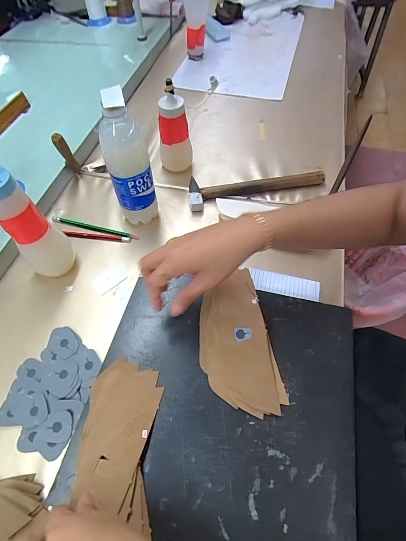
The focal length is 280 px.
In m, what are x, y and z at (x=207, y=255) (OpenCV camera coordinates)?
(0.003, -0.014, 0.284)

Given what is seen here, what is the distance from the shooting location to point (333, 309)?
0.388 meters

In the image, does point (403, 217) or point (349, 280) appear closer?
point (403, 217)

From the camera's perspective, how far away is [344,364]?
1.142ft

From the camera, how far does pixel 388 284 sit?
0.909 metres

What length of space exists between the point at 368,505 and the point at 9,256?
0.592 meters

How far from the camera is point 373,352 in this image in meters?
0.411

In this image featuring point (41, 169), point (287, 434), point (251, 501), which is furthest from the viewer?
point (41, 169)

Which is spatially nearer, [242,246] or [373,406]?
[242,246]

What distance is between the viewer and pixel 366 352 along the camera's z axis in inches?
16.27

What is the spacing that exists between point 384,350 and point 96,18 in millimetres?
1211

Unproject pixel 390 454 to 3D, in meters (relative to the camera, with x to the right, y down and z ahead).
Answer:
(0.206, 0.205, 0.313)

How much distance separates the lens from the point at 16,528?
0.846 feet

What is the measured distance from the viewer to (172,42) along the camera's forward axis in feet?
2.925

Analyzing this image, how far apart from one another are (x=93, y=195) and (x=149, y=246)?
174mm

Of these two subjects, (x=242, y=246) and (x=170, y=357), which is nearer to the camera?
(x=242, y=246)

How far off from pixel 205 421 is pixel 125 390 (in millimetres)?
99

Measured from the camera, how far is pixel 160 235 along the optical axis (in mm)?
490

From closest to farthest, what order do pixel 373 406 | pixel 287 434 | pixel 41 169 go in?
1. pixel 287 434
2. pixel 373 406
3. pixel 41 169

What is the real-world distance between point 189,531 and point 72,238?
0.439m

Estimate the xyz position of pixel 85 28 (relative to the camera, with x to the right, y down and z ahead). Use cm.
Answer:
(-38.4, -77.9, 91.4)

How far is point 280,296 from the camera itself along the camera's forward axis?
1.307 ft

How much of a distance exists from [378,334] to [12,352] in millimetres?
561
